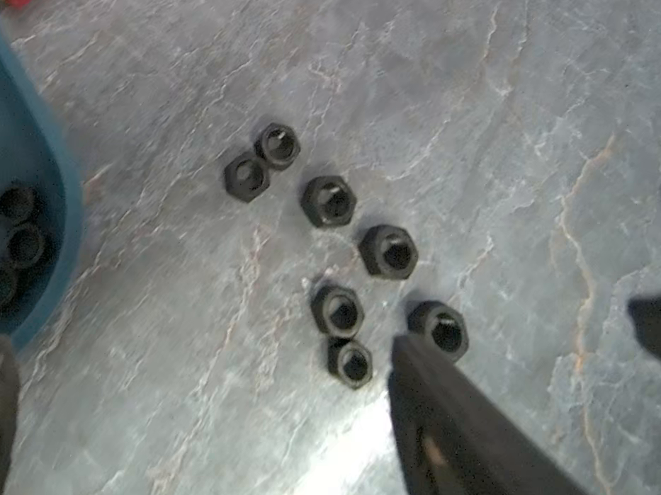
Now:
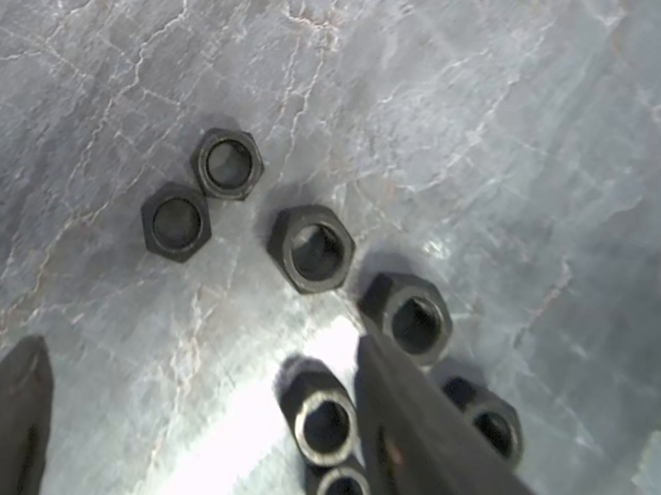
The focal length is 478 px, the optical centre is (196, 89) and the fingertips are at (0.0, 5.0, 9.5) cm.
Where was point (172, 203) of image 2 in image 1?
[247, 163]
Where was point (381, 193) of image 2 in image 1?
[370, 179]
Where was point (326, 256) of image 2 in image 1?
[340, 204]
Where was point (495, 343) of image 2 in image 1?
[448, 283]
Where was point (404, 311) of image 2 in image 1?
[389, 248]
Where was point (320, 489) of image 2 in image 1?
[339, 359]
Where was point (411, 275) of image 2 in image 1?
[393, 225]
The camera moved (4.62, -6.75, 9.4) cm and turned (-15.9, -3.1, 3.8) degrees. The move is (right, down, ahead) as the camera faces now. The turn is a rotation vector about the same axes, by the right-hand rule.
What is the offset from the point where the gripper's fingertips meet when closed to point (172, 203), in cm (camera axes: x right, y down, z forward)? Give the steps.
In image 1: (247, 163)
Lens distortion: small
Without the rotation = (247, 163) rotated by (15.9, 3.1, -3.8) degrees = (274, 25)
Shift in y = 25 - 203 = -178 px
Pixels from centre = 25 - 89 = -64 px
Depth = (focal length × move down - pixels from centre × move ahead) / shift = (478 × (-6.75) - (-64) × 9.4) / (-178) = (-3226.5 - (-601.6)) / (-178) = -2624.9 / (-178) = 14.7 cm
Right of the camera ≈ -0.7 cm
Down from the camera ≈ 3.3 cm
Offset = (right, down, depth) - fingertips = (-0.7, 3.3, 14.7) - (0.0, 5.0, 9.5) = (-0.7, -1.7, 5.2) cm
Is that point where the fingertips would close? no
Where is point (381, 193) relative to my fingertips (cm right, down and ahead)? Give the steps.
In image 1: (370, 179)
Lens distortion: small
Without the rotation = (370, 179) rotated by (15.9, 3.1, -3.8) degrees = (399, 33)
Shift in y = 33 - 193 = -160 px
Pixels from centre = 33 - 89 = -56 px
Depth = (focal length × move down - pixels from centre × move ahead) / shift = (478 × (-6.75) - (-56) × 9.4) / (-160) = (-3226.5 - (-526.4)) / (-160) = -2700.1 / (-160) = 16.9 cm
Right of the camera ≈ 6.5 cm
Down from the camera ≈ 3.4 cm
Offset = (right, down, depth) - fingertips = (6.5, 3.4, 16.9) - (0.0, 5.0, 9.5) = (6.5, -1.6, 7.4) cm
Is that point where the fingertips would close? no
